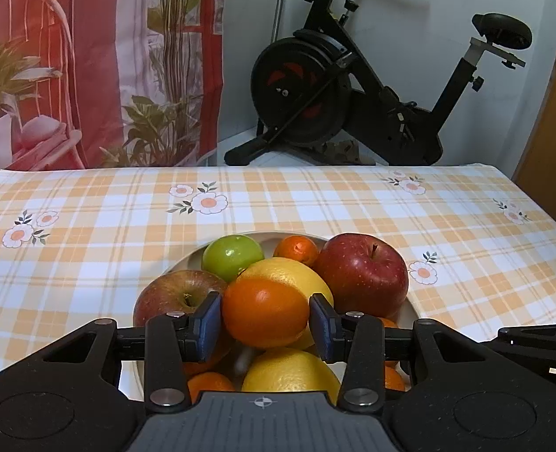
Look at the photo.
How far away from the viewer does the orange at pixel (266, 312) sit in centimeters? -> 13.7 cm.
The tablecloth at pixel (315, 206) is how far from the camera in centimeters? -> 35.7 cm.
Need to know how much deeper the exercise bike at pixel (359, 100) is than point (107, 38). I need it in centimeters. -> 66.0 cm.
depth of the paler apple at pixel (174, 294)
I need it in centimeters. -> 17.0 cm.
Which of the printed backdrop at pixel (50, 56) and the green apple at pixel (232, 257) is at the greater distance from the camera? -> The printed backdrop.
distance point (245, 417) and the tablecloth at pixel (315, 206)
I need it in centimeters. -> 31.1 cm.
